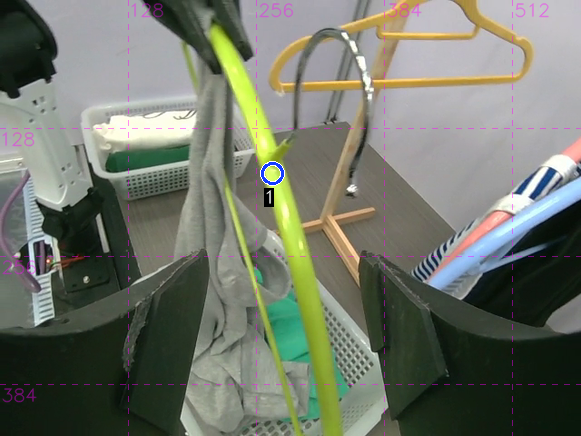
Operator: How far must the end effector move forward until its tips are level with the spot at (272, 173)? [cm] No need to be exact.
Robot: 4 centimeters
